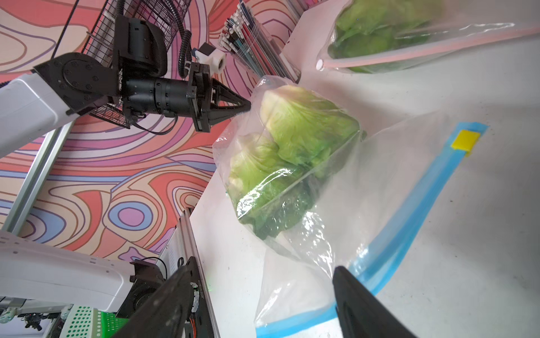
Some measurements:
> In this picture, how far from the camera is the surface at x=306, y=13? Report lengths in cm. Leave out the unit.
56
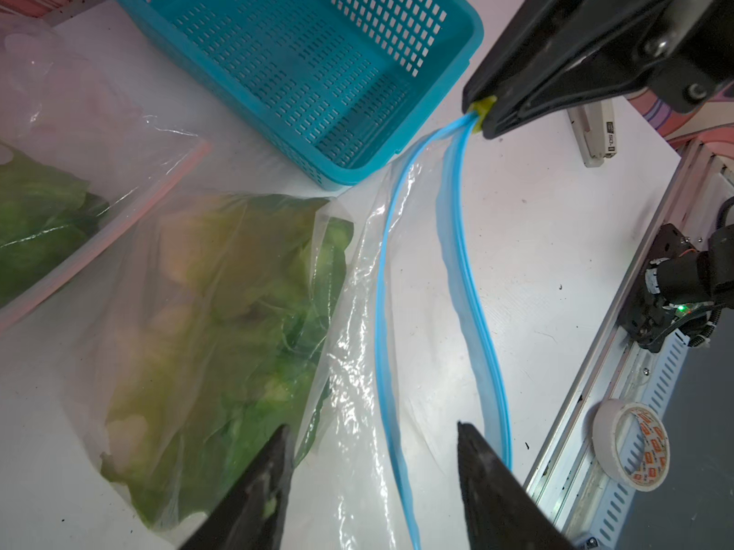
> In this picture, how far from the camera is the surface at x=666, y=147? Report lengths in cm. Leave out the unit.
52
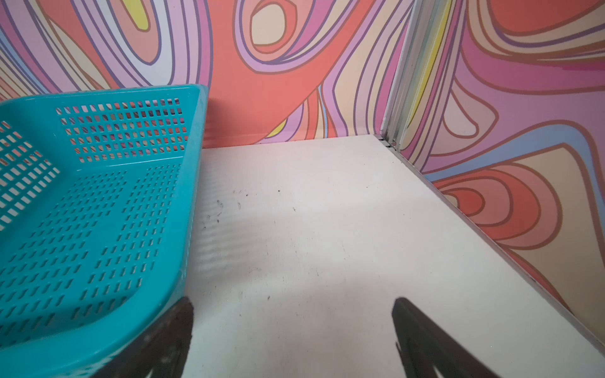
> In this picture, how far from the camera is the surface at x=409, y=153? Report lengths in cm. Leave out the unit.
45
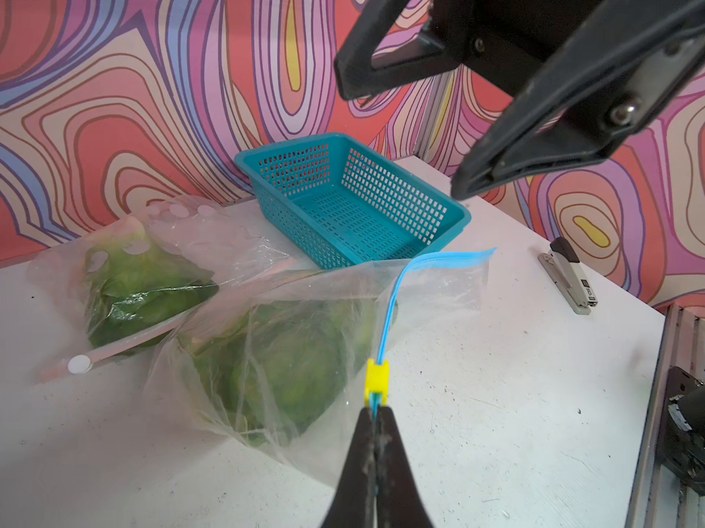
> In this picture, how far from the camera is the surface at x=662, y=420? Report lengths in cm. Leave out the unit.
39
